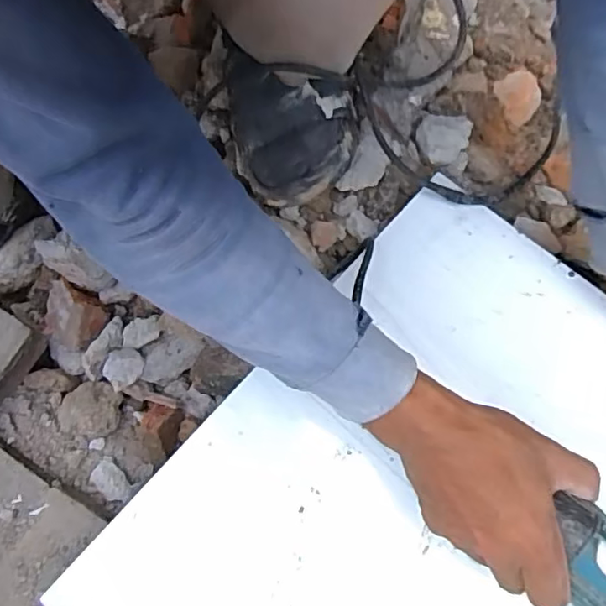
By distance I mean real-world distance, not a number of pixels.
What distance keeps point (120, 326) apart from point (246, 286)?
328 mm

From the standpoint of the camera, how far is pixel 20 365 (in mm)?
566

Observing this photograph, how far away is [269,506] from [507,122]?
0.439 m

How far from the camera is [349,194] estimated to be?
0.576m

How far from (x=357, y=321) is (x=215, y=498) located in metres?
0.208

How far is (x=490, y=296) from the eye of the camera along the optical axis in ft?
1.696

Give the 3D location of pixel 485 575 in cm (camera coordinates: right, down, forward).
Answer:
(13.5, 20.7, 46.1)

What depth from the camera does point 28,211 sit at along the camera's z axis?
0.669 m

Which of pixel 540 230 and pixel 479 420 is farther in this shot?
pixel 540 230

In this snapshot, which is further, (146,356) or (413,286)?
(146,356)

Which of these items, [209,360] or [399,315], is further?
[209,360]

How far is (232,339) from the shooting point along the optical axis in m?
0.345

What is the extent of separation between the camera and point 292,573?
1.486 feet

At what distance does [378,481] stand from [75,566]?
0.252m

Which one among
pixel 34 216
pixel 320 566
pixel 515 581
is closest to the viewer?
pixel 515 581

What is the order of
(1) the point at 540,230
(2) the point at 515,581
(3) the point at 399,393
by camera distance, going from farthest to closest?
(1) the point at 540,230
(2) the point at 515,581
(3) the point at 399,393

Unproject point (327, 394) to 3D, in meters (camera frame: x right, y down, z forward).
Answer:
(0.014, 0.058, 0.366)

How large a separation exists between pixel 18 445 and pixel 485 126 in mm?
579

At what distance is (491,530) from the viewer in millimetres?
372

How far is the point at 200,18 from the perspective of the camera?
615 millimetres

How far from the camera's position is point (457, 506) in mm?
378

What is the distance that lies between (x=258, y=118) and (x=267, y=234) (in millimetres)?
206

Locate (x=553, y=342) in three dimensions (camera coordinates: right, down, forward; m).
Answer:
(0.210, 0.033, 0.517)
